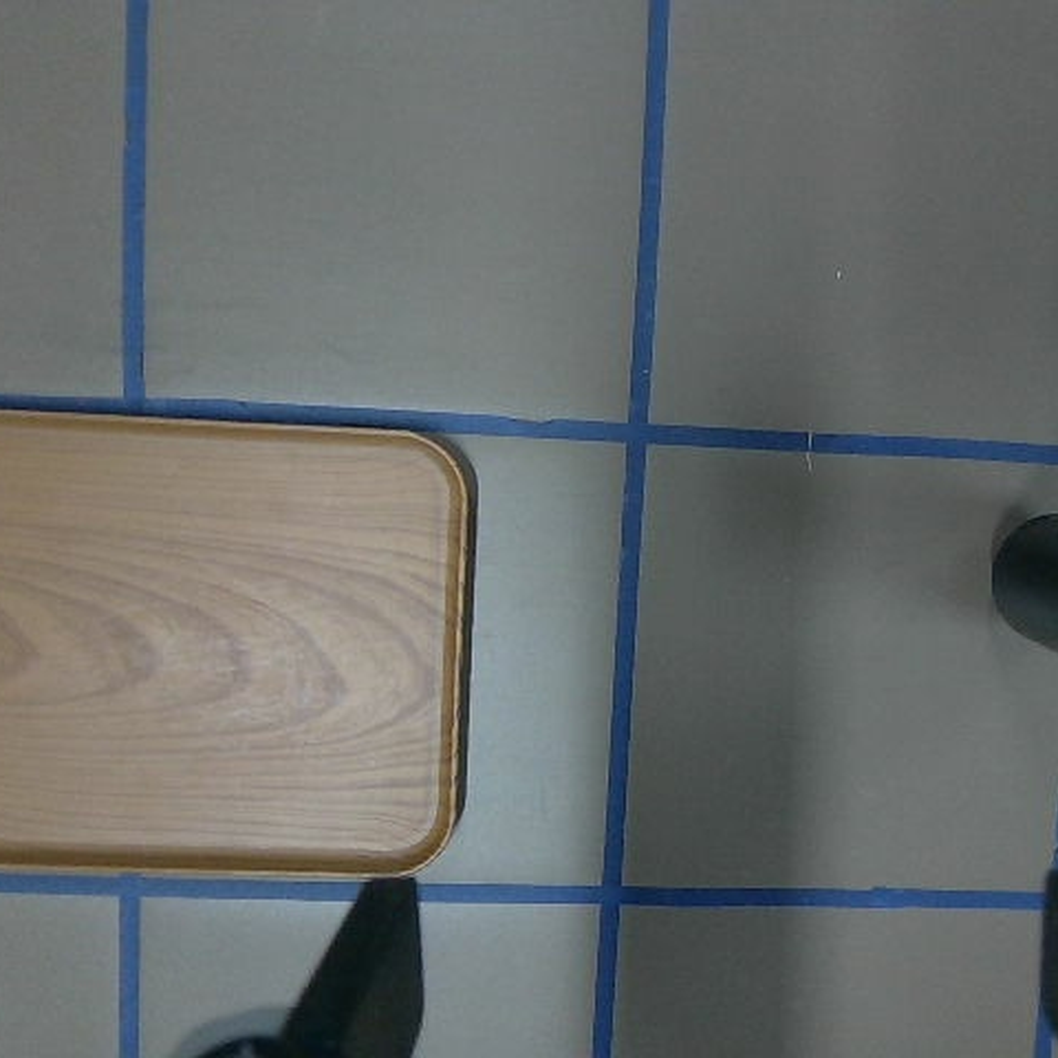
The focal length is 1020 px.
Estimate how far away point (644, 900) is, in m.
0.53
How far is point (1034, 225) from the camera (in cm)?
51.4
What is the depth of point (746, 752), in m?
0.53
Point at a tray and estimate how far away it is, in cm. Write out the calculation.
Pixel: (201, 622)
Endpoints: (187, 869), (204, 422)
Apparent span = √((204 − 187)² + (869 − 422)²) = 447 px
Actual span ≈ 22.5 cm
Distance from the camera = focal length × actual span ÷ apparent span = 1020 × 22.5 ÷ 447 = 51.3 cm
